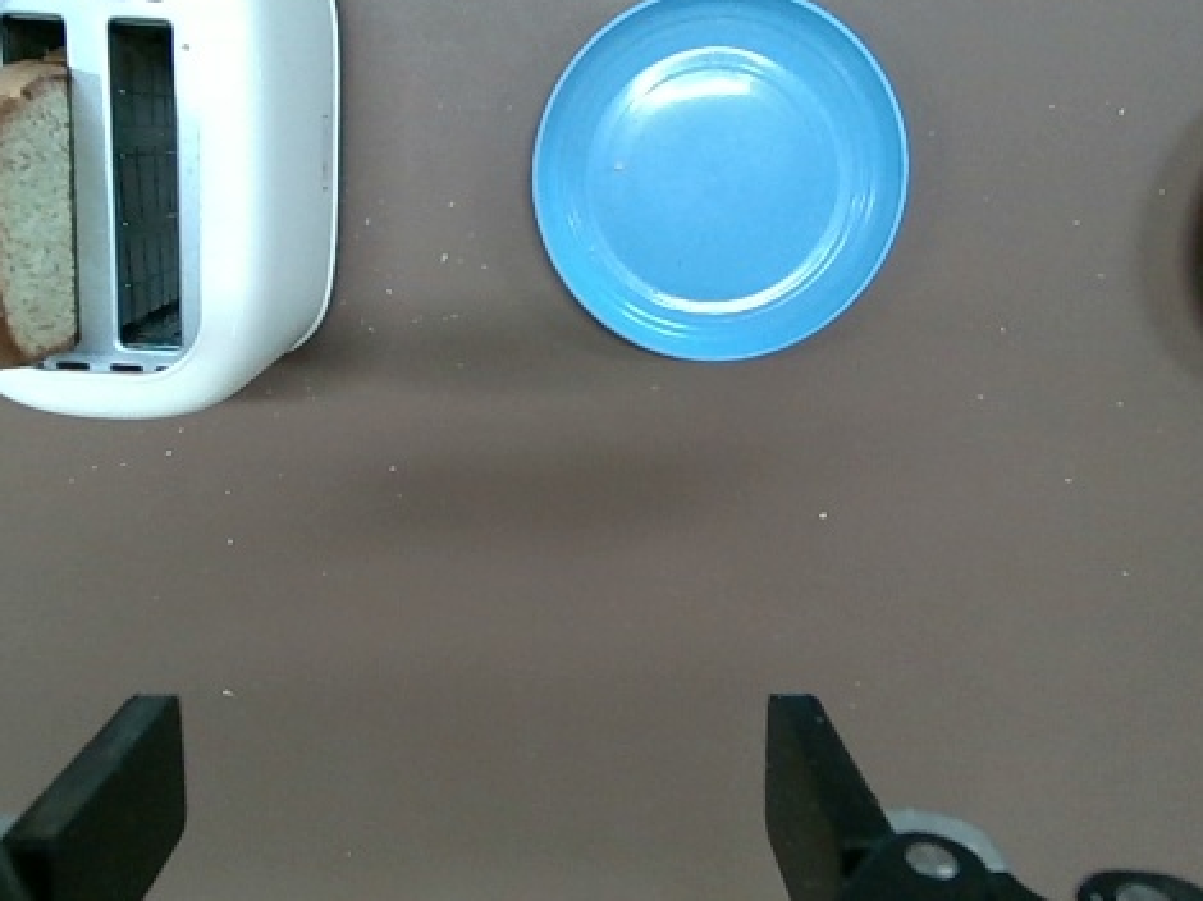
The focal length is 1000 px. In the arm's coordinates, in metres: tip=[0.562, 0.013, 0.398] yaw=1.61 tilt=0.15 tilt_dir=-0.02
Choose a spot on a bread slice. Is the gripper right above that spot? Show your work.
Bread slice: at (1, 136)
Spot straight below the gripper: (528, 282)
Gap right in the image ≈ -0.169 m
Gap up in the image ≈ 0.092 m
Image right, in the arm's axes = (cos(yaw), sin(yaw)) = (cos(1.61), sin(1.61)) = (-0.039, 0.999)
Image up, in the arm's axes = (-sin(yaw), cos(yaw)) = (-0.999, -0.039)
Move = gap right × image right + gap up × image up = -0.169 × (-0.039, 0.999) + 0.092 × (-0.999, -0.039) = (-0.085, -0.172) m
Target = tip + move = (0.562, 0.013) + (-0.085, -0.172) = (0.477, -0.159) m
Length of the move = √((-0.085)² + (-0.172)²) = 0.192 m
Lined up (within 0.02 m)? 0.192 ≥ 0.02, so no
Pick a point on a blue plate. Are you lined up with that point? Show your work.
Blue plate: at (723, 144)
Spot straight below the gripper: (528, 282)
Gap right in the image ≈ 0.107 m
Gap up in the image ≈ 0.075 m
Image right, in the arm's axes = (cos(yaw), sin(yaw)) = (cos(1.61), sin(1.61)) = (-0.039, 0.999)
Image up, in the arm's axes = (-sin(yaw), cos(yaw)) = (-0.999, -0.039)
Move = gap right × image right + gap up × image up = 0.107 × (-0.039, 0.999) + 0.075 × (-0.999, -0.039) = (-0.079, 0.104) m
Target = tip + move = (0.562, 0.013) + (-0.079, 0.104) = (0.483, 0.117) m
Length of the move = √((-0.079)² + 0.104²) = 0.131 m
Lined up (within 0.02 m)? 0.131 ≥ 0.02, so no
